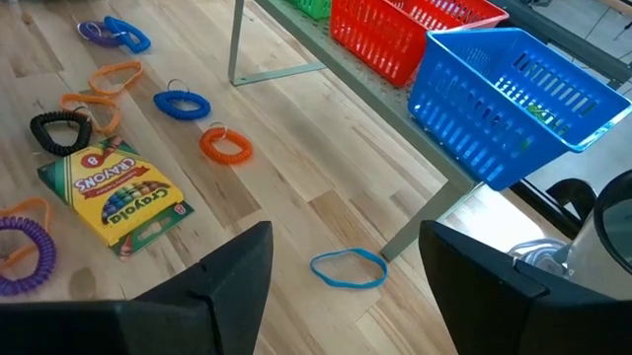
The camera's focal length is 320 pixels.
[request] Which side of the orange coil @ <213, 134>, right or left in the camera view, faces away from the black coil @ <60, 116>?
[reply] right
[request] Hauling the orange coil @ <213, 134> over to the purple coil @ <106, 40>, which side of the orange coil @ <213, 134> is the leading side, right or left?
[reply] left
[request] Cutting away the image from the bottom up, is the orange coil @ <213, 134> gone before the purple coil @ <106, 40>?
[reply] yes
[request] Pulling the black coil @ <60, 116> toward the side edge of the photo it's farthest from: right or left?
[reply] right
